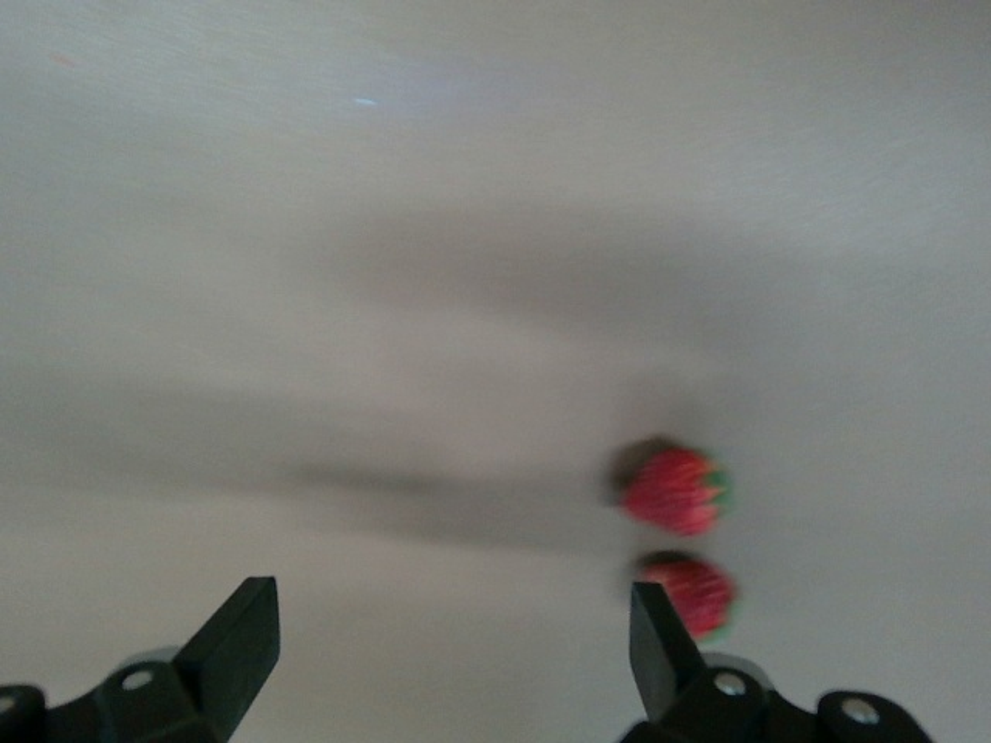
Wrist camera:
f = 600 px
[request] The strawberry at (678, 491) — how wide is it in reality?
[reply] 0.032 meters
